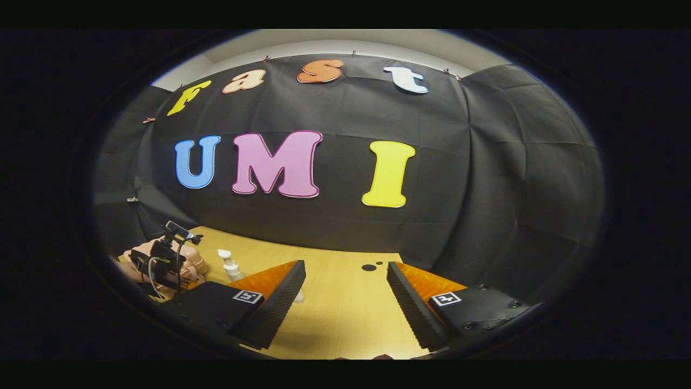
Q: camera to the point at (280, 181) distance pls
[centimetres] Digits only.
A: 57.2
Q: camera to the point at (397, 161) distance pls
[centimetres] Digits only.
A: 54.9
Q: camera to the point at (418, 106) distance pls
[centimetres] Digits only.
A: 47.0
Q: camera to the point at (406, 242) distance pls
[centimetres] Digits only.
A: 66.7
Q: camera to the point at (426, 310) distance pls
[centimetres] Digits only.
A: 6.2
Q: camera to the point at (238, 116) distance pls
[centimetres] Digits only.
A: 46.6
